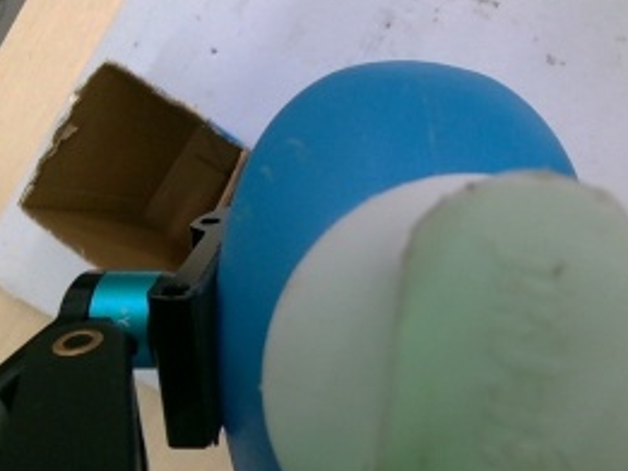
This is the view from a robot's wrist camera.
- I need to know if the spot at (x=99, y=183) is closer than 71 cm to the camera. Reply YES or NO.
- YES
